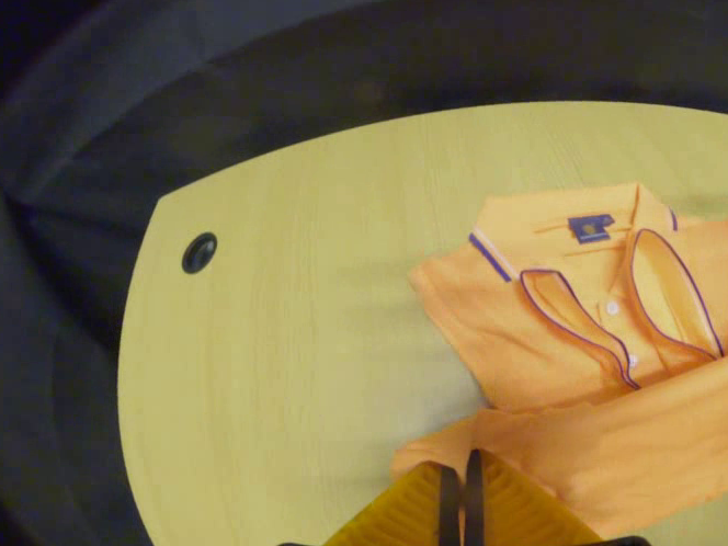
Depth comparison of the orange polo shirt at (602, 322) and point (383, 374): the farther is point (383, 374).
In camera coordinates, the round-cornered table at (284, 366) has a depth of 33.7 cm.
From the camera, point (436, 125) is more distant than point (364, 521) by 35.7 cm.
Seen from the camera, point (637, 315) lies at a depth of 22.1 cm.
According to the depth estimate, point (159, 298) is 45.9 cm from the camera.
